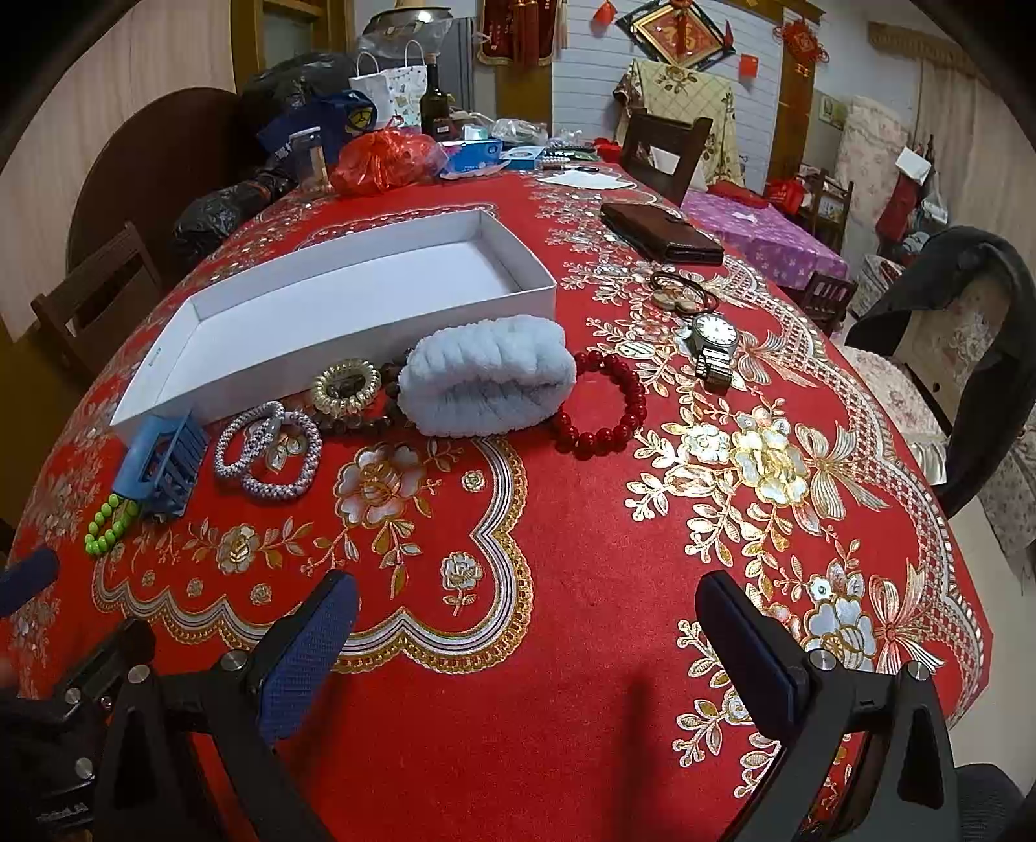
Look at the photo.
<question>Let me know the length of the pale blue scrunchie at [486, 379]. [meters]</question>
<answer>Around 0.078 meters</answer>
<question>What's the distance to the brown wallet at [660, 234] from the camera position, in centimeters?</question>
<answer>Around 34.9 centimeters</answer>
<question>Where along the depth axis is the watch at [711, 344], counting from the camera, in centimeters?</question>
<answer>Around 23.3 centimeters</answer>
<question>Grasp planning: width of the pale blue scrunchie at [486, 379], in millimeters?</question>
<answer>Around 54 millimeters</answer>
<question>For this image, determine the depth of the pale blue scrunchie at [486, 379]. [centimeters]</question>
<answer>Around 16.9 centimeters</answer>
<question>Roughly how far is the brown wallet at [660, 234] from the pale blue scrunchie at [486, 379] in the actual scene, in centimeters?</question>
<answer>Around 31.2 centimeters</answer>
